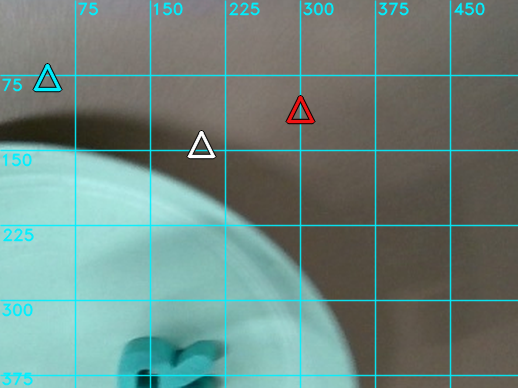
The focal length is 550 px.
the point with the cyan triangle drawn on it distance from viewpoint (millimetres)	159
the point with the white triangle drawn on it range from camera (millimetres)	167
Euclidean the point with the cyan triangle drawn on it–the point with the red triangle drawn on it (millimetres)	74
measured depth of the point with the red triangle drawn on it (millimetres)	164
